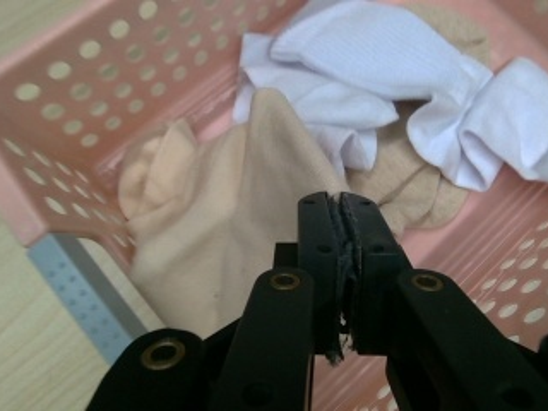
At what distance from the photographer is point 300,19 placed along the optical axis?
0.714ft

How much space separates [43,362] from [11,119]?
0.126m

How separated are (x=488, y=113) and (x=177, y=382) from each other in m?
0.210

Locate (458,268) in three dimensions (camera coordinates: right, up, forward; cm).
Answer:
(10.4, -3.5, 20.3)

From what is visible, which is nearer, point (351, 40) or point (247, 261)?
point (247, 261)

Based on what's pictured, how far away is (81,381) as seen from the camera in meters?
0.201

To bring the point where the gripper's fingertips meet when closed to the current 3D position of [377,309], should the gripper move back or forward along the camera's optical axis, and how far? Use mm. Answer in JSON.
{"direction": "back", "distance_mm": 32}

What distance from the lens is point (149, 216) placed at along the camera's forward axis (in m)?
0.194

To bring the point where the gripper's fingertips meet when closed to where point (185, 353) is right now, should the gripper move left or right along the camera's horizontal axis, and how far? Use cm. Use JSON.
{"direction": "left", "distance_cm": 3.2}

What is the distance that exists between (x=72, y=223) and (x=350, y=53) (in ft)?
0.527

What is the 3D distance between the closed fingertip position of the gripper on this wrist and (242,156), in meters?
0.081

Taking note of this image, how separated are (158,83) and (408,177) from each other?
14.3 centimetres

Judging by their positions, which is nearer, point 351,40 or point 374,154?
point 374,154

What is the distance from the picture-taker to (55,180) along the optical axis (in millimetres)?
166

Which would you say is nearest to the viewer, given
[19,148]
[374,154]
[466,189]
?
[19,148]

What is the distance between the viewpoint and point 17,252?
0.217 metres

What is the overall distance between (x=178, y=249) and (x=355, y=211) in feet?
0.325

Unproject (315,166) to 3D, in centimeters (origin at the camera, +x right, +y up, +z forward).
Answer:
(1.7, 1.5, 14.4)

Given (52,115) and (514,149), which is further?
(514,149)

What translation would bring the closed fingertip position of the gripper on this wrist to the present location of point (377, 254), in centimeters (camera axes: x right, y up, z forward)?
(0.5, -0.3, -3.2)

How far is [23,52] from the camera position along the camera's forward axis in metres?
0.148

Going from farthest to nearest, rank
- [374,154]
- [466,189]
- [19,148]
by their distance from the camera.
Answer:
[466,189], [374,154], [19,148]

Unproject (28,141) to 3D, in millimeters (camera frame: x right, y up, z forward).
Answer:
(-106, 28, 169)

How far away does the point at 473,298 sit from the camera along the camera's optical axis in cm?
18.5

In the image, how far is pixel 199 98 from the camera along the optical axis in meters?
0.228

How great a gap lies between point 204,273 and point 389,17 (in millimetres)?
179

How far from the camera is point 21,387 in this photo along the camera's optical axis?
0.660 ft
